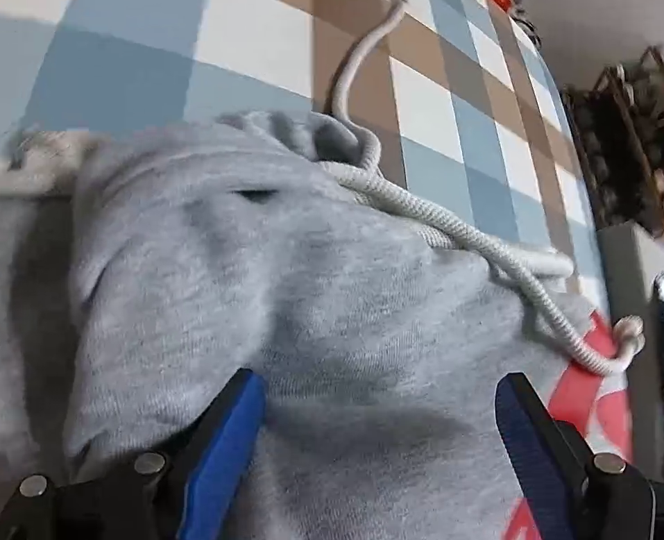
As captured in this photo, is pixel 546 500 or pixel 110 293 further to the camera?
pixel 110 293

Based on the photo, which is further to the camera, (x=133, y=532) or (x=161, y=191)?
(x=161, y=191)

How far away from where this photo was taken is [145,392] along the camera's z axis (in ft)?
0.318

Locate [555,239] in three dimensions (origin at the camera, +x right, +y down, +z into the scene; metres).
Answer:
(0.243, -0.034, 0.420)

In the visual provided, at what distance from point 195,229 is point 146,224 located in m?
0.015

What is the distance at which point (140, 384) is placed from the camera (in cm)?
9.7

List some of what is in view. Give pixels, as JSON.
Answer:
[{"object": "grey hoodie", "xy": [349, 298]}]

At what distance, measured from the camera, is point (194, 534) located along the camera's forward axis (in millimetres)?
68

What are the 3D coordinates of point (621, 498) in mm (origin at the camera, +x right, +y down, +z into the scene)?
(54, 44, 59)

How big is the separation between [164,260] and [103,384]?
39 mm

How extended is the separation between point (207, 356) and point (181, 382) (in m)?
0.012

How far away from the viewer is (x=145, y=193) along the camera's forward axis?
11.6 centimetres

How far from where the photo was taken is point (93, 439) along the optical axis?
0.088 meters

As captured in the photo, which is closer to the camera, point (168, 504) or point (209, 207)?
point (168, 504)

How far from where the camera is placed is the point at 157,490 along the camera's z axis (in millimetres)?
75

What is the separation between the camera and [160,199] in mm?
119

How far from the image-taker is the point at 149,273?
4.34 inches
